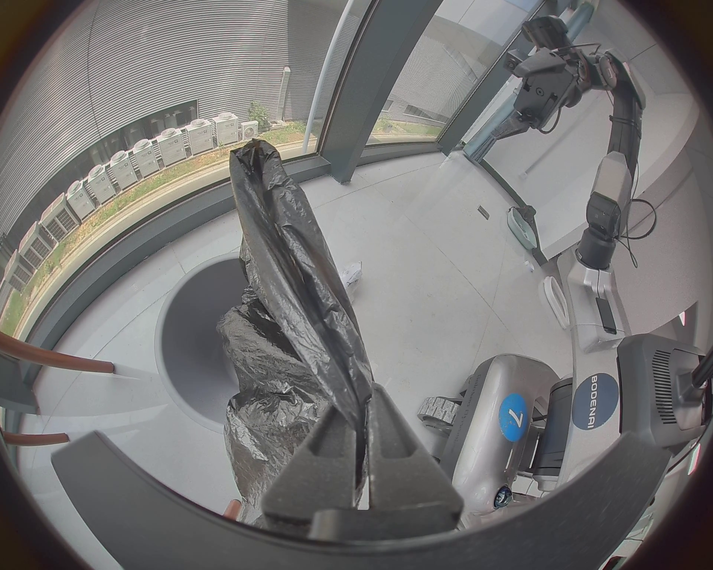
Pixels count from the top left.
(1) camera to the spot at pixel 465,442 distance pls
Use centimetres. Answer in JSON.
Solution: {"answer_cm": 25.7}
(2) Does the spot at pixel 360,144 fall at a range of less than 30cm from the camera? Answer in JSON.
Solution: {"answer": false}
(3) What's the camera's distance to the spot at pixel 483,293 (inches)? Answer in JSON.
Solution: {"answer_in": 31.2}
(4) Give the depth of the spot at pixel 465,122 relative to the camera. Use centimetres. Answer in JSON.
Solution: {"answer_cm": 125.4}
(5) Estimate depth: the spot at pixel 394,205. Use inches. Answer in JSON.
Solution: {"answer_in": 32.1}
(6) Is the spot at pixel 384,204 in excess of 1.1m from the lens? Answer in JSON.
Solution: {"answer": false}
